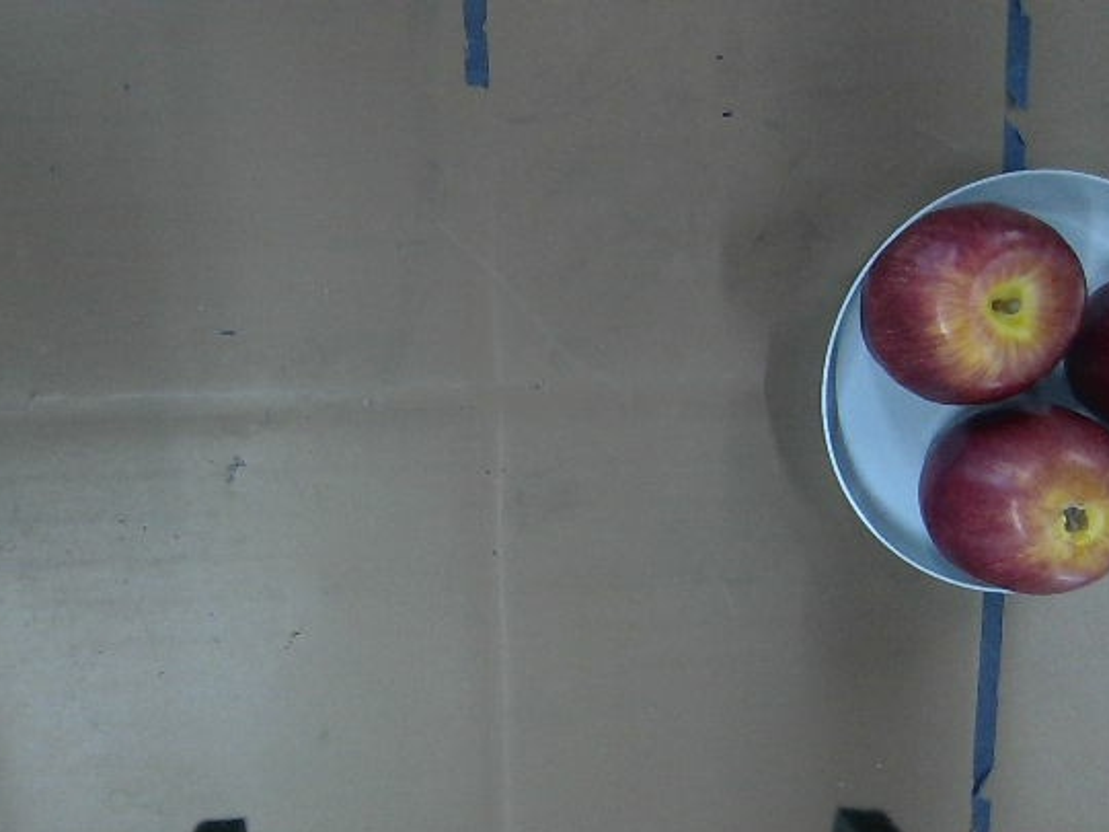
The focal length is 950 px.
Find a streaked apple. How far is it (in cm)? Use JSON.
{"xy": [974, 296], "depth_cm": 35.2}
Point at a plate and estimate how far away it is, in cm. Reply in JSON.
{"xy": [882, 430], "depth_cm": 41.8}
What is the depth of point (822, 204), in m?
0.413
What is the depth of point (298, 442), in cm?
42.9
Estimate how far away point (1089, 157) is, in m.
0.410
